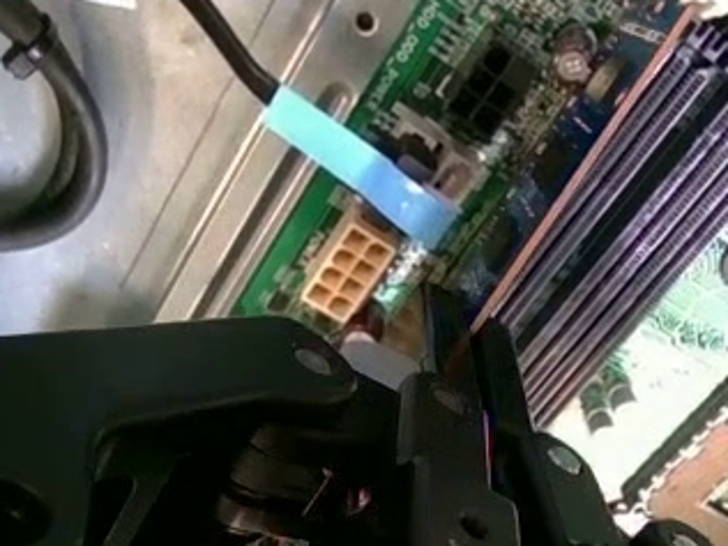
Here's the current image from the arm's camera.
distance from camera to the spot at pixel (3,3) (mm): 160
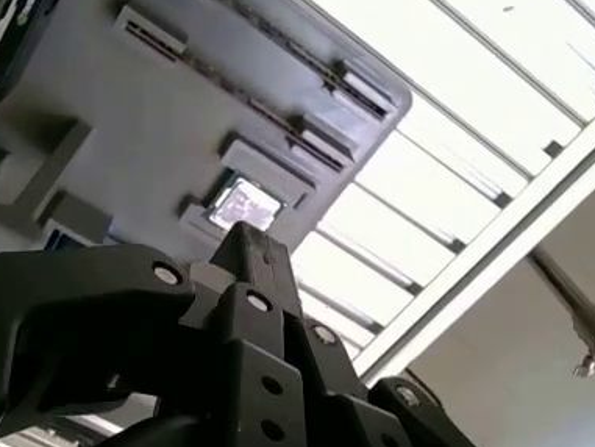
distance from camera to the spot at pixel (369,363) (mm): 448
